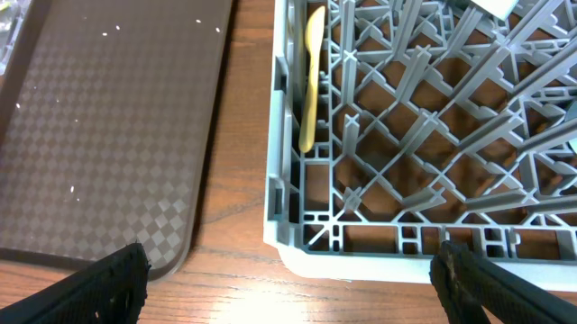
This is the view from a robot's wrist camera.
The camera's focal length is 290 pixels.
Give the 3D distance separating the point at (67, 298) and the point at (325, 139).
about 25.1 cm

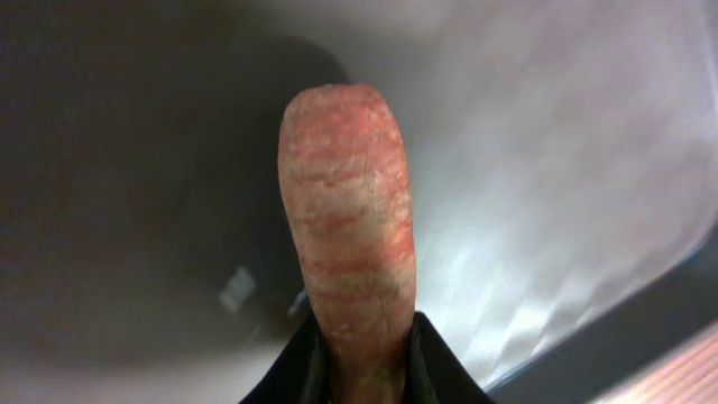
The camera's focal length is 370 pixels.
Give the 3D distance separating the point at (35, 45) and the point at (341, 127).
about 6.8 cm

